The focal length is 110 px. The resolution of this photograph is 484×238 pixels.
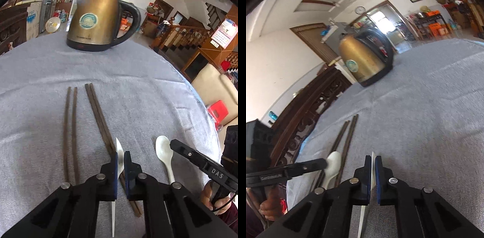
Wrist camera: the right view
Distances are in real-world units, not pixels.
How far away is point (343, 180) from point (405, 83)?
238 mm

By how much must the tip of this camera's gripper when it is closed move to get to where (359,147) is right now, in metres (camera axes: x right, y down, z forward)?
(-0.019, 0.003, 0.073)

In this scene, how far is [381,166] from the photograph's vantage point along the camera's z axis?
0.339ft

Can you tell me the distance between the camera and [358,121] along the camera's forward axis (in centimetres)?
26.4

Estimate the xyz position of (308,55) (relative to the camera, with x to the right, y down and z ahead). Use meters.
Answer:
(-1.223, -1.399, 1.931)

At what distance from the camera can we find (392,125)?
0.586ft

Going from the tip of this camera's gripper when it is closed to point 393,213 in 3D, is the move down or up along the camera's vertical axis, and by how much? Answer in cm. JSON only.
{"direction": "down", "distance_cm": 4.9}

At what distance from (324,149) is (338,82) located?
0.671 m

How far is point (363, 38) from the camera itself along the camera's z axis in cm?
30.4

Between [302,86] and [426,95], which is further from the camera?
[302,86]

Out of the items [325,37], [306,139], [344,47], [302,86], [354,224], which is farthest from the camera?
[325,37]

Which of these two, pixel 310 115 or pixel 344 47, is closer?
pixel 344 47

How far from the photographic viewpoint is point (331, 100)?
0.741 meters

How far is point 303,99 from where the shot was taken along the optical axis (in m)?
0.575

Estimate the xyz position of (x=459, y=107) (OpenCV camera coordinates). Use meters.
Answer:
(0.123, -0.019, 0.110)

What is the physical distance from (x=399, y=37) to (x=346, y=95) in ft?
15.077

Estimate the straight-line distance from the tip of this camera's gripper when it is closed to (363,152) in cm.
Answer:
5.7

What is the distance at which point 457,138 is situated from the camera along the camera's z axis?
3.57 inches

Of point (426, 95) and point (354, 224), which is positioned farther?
point (426, 95)

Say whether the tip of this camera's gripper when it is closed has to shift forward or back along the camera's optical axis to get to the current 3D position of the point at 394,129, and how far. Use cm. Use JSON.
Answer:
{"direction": "forward", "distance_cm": 4.4}

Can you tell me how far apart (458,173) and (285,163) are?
58.9 cm

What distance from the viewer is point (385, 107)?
0.227m

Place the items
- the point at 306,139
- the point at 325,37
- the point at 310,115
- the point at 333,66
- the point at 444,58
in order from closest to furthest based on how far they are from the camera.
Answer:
the point at 444,58
the point at 306,139
the point at 310,115
the point at 333,66
the point at 325,37

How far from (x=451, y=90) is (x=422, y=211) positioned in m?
0.170

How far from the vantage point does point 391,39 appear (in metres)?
3.642

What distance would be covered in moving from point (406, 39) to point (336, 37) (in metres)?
2.876

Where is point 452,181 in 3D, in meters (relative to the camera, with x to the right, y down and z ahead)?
(0.080, 0.055, 0.068)
